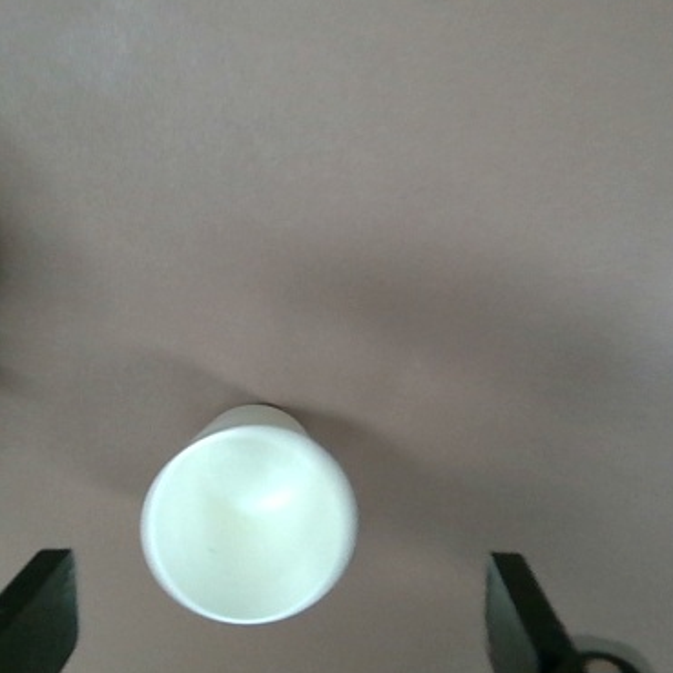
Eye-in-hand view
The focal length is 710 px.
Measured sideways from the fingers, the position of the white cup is 19 mm to the left.
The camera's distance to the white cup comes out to 273 mm.
